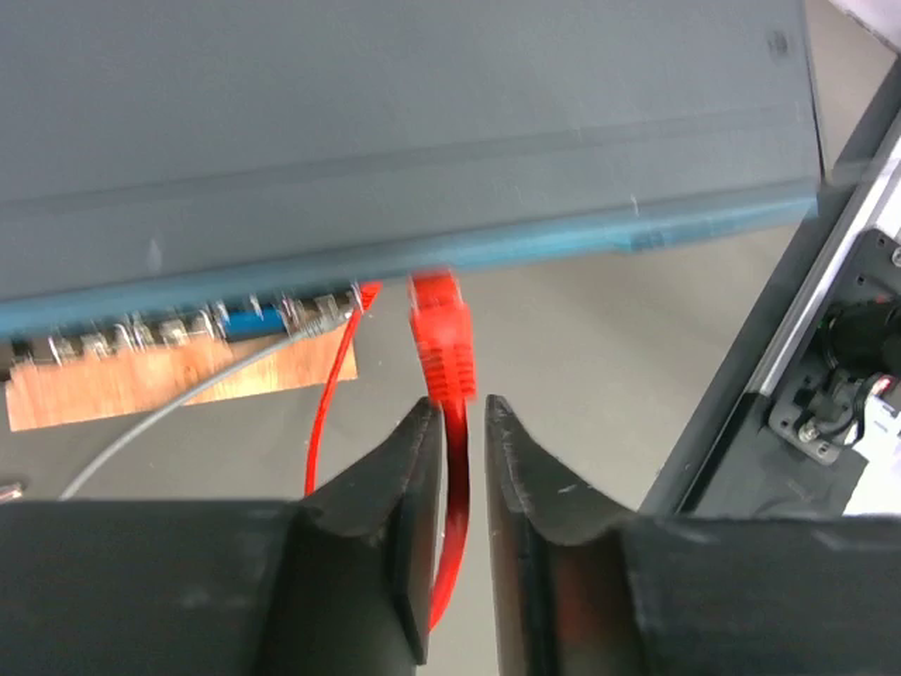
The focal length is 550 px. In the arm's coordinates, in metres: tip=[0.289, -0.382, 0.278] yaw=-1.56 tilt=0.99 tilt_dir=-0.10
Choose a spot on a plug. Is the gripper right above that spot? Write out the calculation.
Plug: pixel (444, 338)
Spot straight below the gripper: (461, 409)
Error right in the image ≈ -0.008 m
Error up in the image ≈ 0.017 m
Image right, in the arm's axes = (cos(yaw), sin(yaw)) = (cos(-1.56), sin(-1.56)) = (0.011, -1.000)
Image up, in the arm's axes = (-sin(yaw), cos(yaw)) = (1.000, 0.011)
Move = error right × image right + error up × image up = -0.008 × (0.011, -1.000) + 0.017 × (1.000, 0.011) = (0.017, 0.008) m
Goal = tip + move = (0.289, -0.382) + (0.017, 0.008) = (0.306, -0.374) m
Length of the move = √(0.017² + 0.008²) = 0.019 m
Lined up (within 0.02 m)? 0.019 < 0.02, so yes
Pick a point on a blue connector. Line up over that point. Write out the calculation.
Blue connector: pixel (254, 320)
Spot straight below the gripper: (461, 409)
Error right in the image ≈ -0.047 m
Error up in the image ≈ 0.019 m
Image right, in the arm's axes = (cos(yaw), sin(yaw)) = (cos(-1.56), sin(-1.56)) = (0.011, -1.000)
Image up, in the arm's axes = (-sin(yaw), cos(yaw)) = (1.000, 0.011)
Move = error right × image right + error up × image up = -0.047 × (0.011, -1.000) + 0.019 × (1.000, 0.011) = (0.018, 0.047) m
Goal = tip + move = (0.289, -0.382) + (0.018, 0.047) = (0.307, -0.335) m
Length of the move = √(0.018² + 0.047²) = 0.050 m
Lined up to begin with (within 0.02 m)? 0.050 ≥ 0.02, so no
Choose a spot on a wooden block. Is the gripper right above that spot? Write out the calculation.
Wooden block: pixel (169, 380)
Spot straight below the gripper: (461, 409)
Error right in the image ≈ -0.163 m
Error up in the image ≈ 0.016 m
Image right, in the arm's axes = (cos(yaw), sin(yaw)) = (cos(-1.56), sin(-1.56)) = (0.011, -1.000)
Image up, in the arm's axes = (-sin(yaw), cos(yaw)) = (1.000, 0.011)
Move = error right × image right + error up × image up = -0.163 × (0.011, -1.000) + 0.016 × (1.000, 0.011) = (0.014, 0.163) m
Goal = tip + move = (0.289, -0.382) + (0.014, 0.163) = (0.303, -0.219) m
Length of the move = √(0.014² + 0.163²) = 0.164 m
Lined up (within 0.02 m)? 0.164 ≥ 0.02, so no
